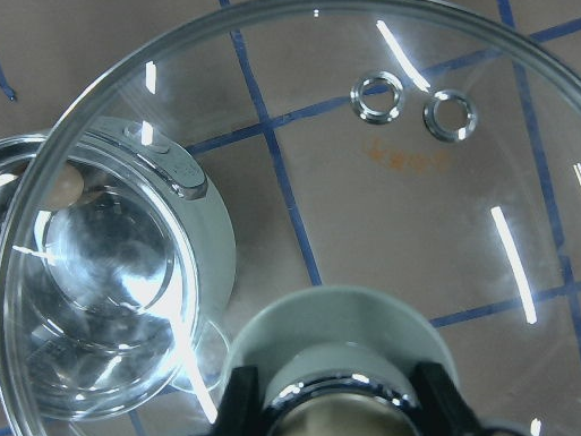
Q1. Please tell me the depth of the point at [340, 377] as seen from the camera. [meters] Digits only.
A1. 0.13

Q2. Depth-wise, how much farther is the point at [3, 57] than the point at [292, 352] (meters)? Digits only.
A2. 0.36

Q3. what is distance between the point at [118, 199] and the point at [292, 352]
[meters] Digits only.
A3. 0.41

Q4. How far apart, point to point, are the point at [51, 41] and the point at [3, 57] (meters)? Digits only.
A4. 0.05

